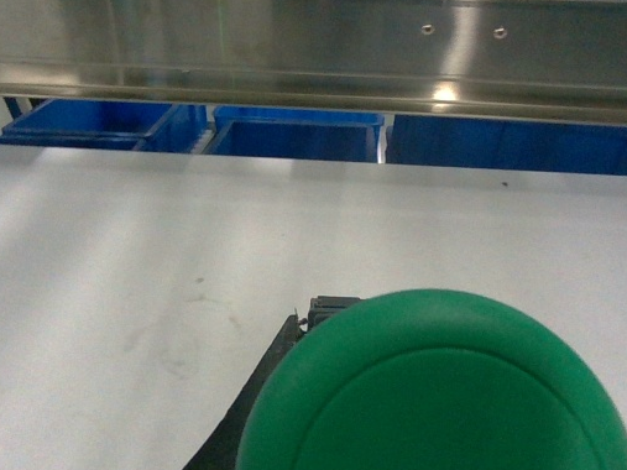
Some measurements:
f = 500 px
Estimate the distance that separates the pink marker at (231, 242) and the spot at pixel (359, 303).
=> no pink marker visible
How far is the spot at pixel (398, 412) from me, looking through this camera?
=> 6.5cm
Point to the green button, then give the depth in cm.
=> (439, 411), 6.4cm
